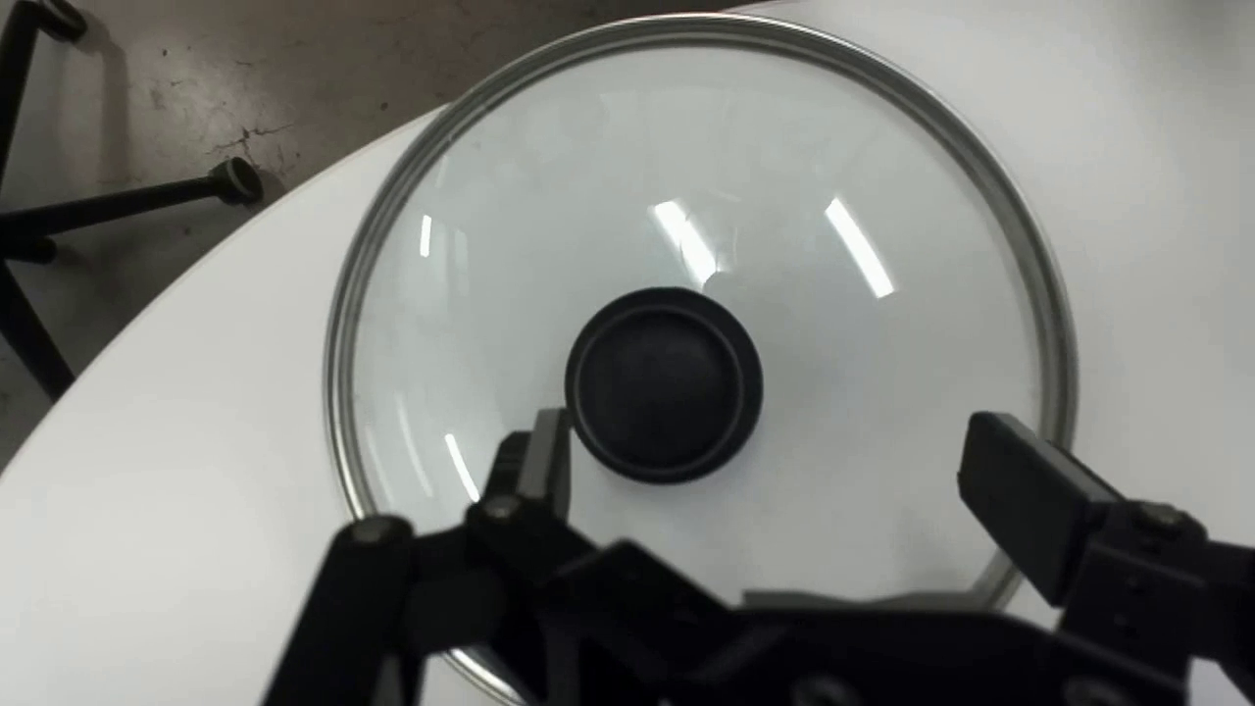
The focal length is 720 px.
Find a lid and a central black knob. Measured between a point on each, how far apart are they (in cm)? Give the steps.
Lid: at (699, 246), depth: about 24.8 cm
Central black knob: at (664, 369), depth: about 21.1 cm
Offset across the image: about 4.4 cm
Depth offset = 24.8 - 21.1 = 3.7 cm
Straight-line distance = sqrt(offset across the image^2 + depth offset^2) = sqrt(4.4^2 + 3.7^2) = 5.7 cm
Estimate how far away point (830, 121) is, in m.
0.24
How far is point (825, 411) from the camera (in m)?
0.24
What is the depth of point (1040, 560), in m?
0.13
